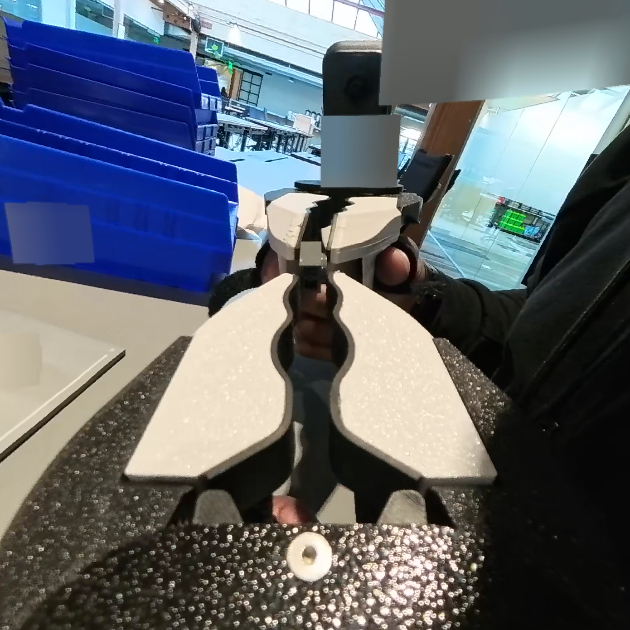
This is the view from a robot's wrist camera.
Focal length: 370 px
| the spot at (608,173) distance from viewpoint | 264 millimetres |
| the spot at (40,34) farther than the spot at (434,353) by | 455 millimetres |
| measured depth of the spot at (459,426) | 72 millimetres |
